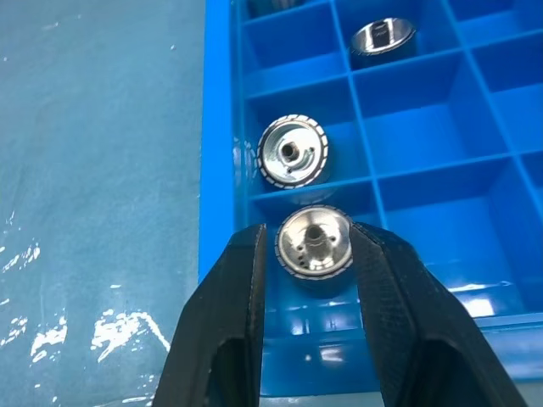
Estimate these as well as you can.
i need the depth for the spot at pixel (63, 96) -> around 11.0 inches
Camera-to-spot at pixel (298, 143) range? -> around 6.4 inches
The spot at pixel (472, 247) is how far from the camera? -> around 5.8 inches
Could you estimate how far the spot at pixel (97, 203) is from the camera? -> around 8.8 inches
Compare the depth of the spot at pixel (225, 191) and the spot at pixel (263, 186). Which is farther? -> the spot at pixel (263, 186)
